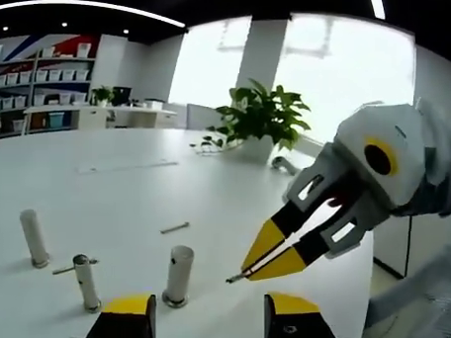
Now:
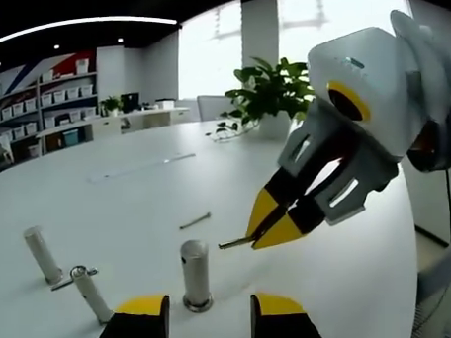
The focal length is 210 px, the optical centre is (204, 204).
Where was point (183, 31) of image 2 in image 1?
[188, 35]
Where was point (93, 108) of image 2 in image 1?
[83, 94]
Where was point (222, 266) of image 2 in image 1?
[197, 271]
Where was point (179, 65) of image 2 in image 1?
[176, 69]
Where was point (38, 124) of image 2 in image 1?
[27, 98]
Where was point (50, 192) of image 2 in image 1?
[37, 174]
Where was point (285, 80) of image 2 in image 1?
[276, 106]
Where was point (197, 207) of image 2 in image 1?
[177, 215]
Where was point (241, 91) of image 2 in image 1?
[232, 109]
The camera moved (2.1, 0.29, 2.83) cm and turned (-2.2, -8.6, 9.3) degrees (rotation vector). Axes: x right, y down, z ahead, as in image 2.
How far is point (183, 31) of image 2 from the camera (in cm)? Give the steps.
Match in image 1: (188, 35)
Lens distortion: too large to triangulate
Estimated depth: about 323.0 cm
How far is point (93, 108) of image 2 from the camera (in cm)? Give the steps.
Match in image 1: (83, 94)
Lens distortion: too large to triangulate
Estimated depth: about 380.9 cm
